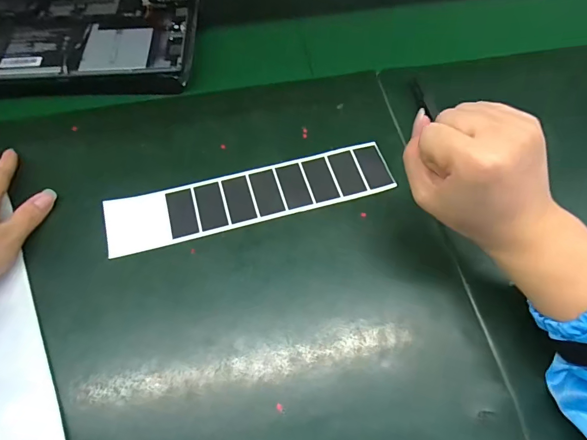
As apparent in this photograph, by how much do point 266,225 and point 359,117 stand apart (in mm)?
159

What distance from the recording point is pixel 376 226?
33.6cm

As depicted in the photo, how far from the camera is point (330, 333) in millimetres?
295

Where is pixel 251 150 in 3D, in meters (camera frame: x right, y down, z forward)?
(-0.042, -0.069, 0.375)

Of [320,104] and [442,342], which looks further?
[320,104]

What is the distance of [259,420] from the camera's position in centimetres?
25.8

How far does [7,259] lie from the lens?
0.304 meters

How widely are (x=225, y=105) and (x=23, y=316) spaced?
272mm

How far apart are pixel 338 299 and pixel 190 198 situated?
0.166 metres

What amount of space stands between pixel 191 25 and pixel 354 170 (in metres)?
0.277

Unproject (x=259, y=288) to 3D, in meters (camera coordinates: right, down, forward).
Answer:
(-0.029, 0.059, 0.310)

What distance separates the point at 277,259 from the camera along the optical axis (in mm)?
323

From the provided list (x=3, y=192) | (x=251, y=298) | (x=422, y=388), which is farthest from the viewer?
(x=3, y=192)

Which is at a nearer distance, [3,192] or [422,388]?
[422,388]

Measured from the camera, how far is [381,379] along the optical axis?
27.2 cm

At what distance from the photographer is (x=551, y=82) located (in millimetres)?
433

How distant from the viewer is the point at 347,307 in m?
0.308

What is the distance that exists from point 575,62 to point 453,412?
1.409 ft

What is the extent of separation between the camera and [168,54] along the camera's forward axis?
42.4 cm

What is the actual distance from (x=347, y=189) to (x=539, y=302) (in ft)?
0.585

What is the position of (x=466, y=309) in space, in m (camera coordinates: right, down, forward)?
(0.142, 0.074, 0.301)

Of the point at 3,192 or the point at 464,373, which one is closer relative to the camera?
the point at 464,373

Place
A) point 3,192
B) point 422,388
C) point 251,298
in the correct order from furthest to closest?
point 3,192
point 251,298
point 422,388
